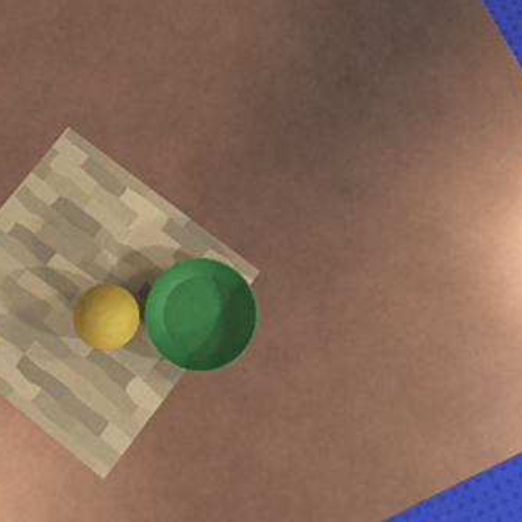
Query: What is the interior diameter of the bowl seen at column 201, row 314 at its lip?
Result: ~11.2 cm
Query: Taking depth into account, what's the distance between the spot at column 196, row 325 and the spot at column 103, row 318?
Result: ~10.6 cm
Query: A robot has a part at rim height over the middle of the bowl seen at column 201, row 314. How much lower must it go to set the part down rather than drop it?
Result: ~2.6 cm
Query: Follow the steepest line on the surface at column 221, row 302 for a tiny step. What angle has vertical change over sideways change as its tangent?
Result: ~0 deg
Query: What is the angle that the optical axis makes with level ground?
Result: ~82 deg
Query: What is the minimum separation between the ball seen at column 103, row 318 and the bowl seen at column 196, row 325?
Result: ~0.6 cm
